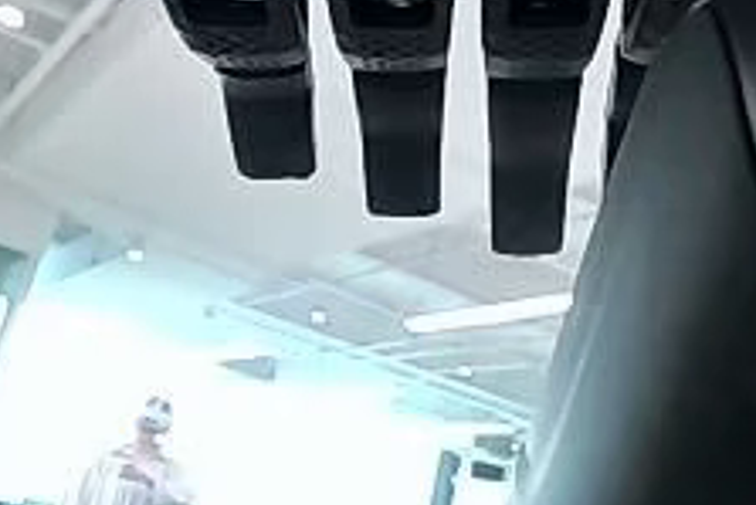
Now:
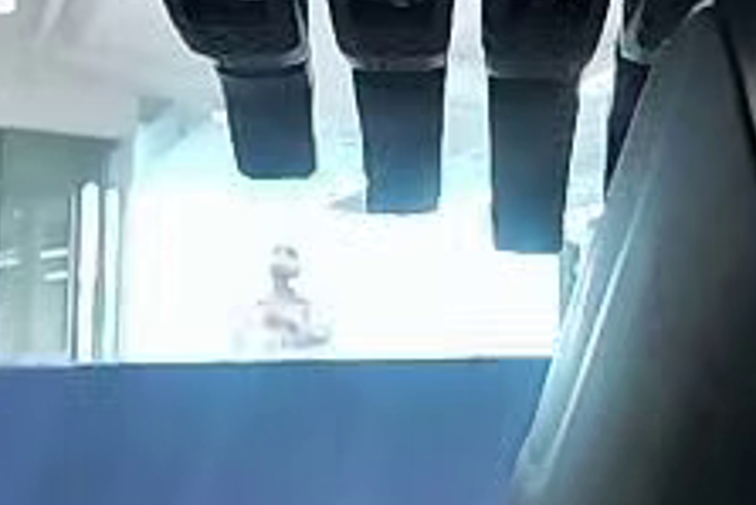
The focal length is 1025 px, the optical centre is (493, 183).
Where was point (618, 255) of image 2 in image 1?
on the gripper
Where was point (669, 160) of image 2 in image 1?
on the gripper
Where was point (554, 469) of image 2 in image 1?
on the gripper
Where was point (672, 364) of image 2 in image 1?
on the gripper
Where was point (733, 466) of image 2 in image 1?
on the gripper
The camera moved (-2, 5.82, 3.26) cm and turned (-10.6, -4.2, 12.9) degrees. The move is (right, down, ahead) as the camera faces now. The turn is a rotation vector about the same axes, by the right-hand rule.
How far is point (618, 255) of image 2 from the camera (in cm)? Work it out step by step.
Same point in image 1: it moves with the camera, so can't triangulate
Depth by eye: about 7.0 cm
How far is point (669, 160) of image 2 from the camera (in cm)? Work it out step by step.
Same point in image 1: it moves with the camera, so can't triangulate
Depth by eye: about 6.6 cm
